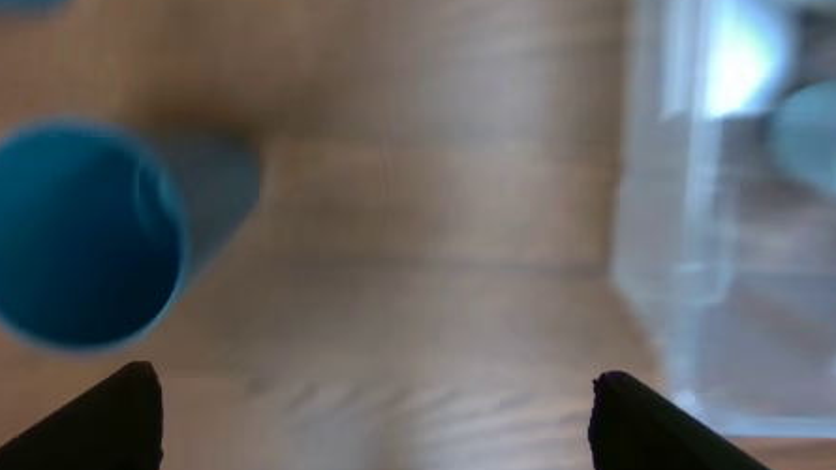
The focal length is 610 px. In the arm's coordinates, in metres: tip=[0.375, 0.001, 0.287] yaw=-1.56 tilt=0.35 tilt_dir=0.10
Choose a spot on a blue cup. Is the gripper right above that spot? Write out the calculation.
Blue cup: pixel (102, 209)
Spot straight below the gripper: (394, 180)
Error right in the image: about -0.165 m
Error up in the image: about -0.014 m
Image right, in the arm's axes = (cos(yaw), sin(yaw)) = (cos(-1.56), sin(-1.56)) = (0.011, -1.000)
Image up, in the arm's axes = (-sin(yaw), cos(yaw)) = (1.000, 0.011)
Move = error right * image right + error up * image up = -0.165 * (0.011, -1.000) + (-0.014) * (1.000, 0.011) = (-0.016, 0.165) m
New position = tip + move = (0.375, 0.001) + (-0.016, 0.165) = (0.359, 0.166) m
Distance to move = sqrt((-0.016)^2 + 0.165^2) = 0.166 m
Lined up (within 0.02 m)? 0.166 >= 0.02, so no
